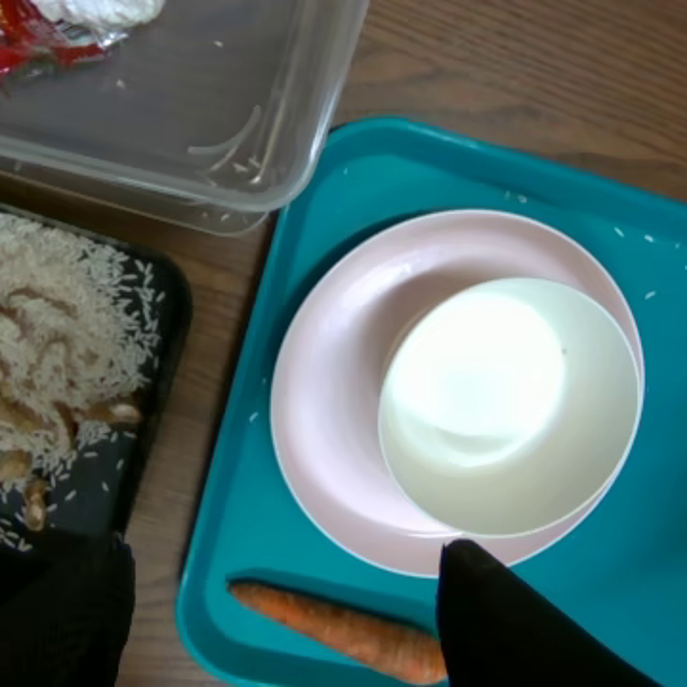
Horizontally, the pale round plate at (325, 413) is offset from the gripper to the right.
Depth-wise, along the approach, the pale round plate at (325, 413) lies in front of the fingers by 19.0 cm.
